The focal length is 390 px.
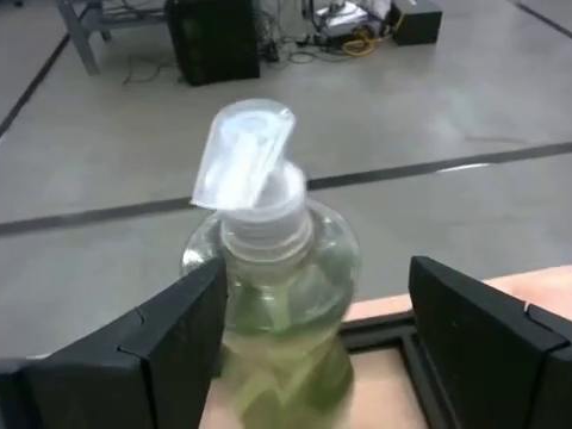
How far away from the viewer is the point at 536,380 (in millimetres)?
60

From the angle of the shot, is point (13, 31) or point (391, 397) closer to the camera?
point (391, 397)

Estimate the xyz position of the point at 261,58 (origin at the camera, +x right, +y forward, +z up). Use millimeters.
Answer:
(-162, 2566, 1035)

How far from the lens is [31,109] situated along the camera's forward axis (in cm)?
233.6

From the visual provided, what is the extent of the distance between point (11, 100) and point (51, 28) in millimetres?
1239

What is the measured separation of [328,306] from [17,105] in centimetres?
289.9

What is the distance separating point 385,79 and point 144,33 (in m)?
1.976

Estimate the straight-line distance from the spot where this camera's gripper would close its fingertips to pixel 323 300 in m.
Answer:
0.018

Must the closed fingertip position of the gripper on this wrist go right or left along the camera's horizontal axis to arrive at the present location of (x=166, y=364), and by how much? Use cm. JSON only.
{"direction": "left", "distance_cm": 3.2}

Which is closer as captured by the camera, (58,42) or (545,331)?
(545,331)

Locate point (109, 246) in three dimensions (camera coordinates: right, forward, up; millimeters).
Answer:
(-699, 1536, -125)

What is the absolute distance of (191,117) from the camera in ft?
7.102

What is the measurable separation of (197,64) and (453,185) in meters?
1.605

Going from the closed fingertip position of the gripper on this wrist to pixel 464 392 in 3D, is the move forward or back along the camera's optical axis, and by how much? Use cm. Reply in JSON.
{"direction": "back", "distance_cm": 2.9}

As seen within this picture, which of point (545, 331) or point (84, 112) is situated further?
point (84, 112)

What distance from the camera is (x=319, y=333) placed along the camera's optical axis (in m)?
0.128

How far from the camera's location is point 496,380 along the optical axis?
0.070 m

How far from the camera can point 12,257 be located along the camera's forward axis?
152.3cm

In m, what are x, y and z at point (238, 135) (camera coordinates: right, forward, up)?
(-0.011, 0.095, 0.019)

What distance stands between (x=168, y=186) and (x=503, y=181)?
1473 millimetres

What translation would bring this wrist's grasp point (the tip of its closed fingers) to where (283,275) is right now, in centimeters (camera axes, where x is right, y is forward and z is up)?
(-1.3, 0.8, -0.1)

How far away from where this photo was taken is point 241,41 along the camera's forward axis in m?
2.253

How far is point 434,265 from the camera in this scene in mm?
96

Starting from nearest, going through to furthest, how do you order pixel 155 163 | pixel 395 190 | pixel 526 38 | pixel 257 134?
1. pixel 257 134
2. pixel 395 190
3. pixel 155 163
4. pixel 526 38

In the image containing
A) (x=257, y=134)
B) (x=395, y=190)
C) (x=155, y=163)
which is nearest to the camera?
(x=257, y=134)

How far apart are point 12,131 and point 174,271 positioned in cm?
151.3

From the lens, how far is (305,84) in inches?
92.29
